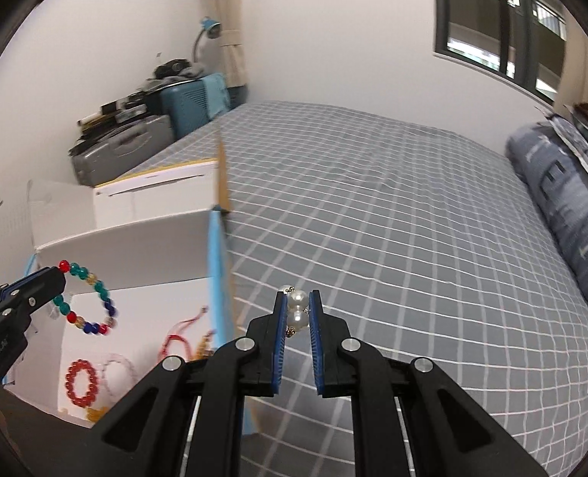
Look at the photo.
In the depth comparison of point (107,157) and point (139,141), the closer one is point (107,157).
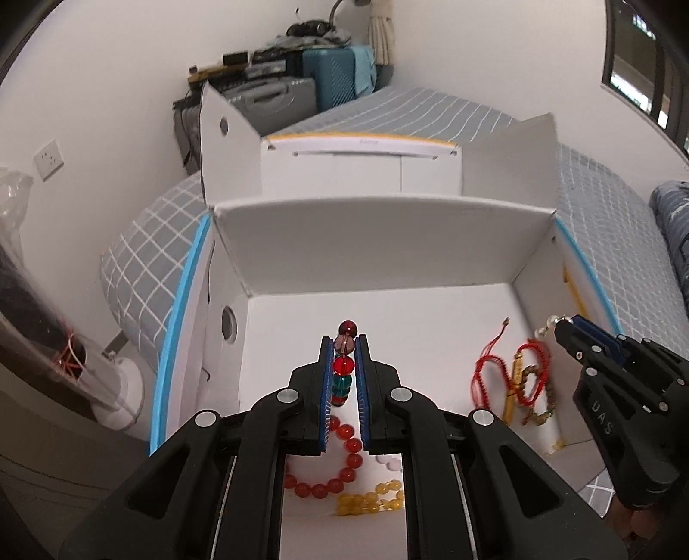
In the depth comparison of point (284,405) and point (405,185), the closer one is point (284,405).
